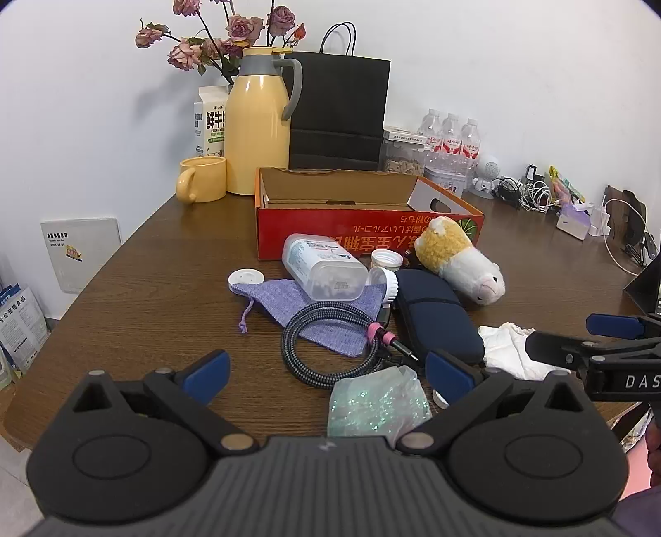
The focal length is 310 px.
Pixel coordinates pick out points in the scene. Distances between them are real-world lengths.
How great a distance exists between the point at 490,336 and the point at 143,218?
99.3 cm

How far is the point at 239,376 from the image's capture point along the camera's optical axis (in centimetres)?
23.2

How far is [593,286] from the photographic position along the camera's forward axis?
419 millimetres

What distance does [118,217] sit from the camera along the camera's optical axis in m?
0.846

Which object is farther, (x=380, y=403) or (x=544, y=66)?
(x=544, y=66)

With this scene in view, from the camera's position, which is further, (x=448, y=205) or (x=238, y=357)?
(x=448, y=205)

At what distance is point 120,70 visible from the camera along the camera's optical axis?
59.9cm

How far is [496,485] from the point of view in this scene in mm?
41

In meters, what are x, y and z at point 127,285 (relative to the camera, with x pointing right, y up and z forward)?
(-0.240, -0.011, 0.314)

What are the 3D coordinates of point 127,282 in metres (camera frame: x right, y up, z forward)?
(-0.245, -0.008, 0.319)

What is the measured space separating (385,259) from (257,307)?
170mm

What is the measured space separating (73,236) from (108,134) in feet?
1.384

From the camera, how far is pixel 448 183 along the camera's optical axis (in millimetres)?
738

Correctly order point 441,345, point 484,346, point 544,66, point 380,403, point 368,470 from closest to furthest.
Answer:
point 368,470
point 380,403
point 441,345
point 484,346
point 544,66

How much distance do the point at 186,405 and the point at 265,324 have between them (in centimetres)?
21.8

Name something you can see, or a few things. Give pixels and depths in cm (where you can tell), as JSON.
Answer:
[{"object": "glittery plastic bag", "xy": [376, 403], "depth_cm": 16.3}, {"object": "clear plastic container", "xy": [324, 266]}, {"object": "purple drawstring bag", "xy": [336, 333], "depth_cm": 27.7}]

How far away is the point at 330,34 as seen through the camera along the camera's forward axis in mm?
628

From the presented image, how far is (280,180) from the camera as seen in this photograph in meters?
0.546
